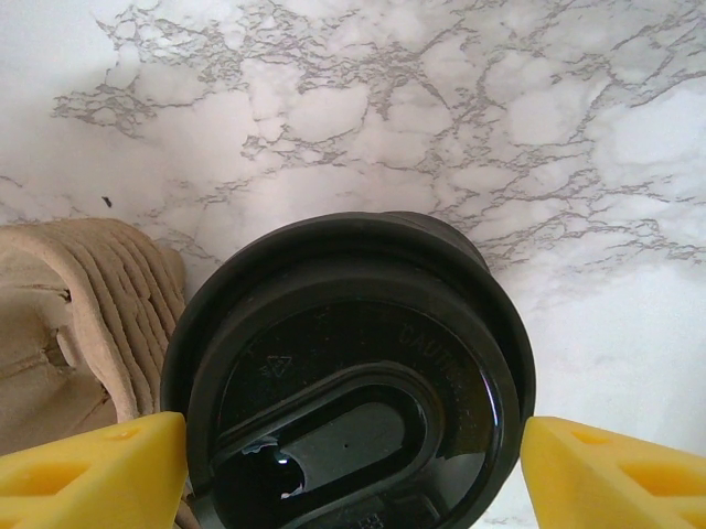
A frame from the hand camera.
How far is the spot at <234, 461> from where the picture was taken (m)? 0.097
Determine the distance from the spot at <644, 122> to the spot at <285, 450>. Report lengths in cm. 18.0
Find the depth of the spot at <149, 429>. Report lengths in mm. 81
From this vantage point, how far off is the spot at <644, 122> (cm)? 17.1
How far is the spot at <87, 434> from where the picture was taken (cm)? 7.9
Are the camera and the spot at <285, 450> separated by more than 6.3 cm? yes
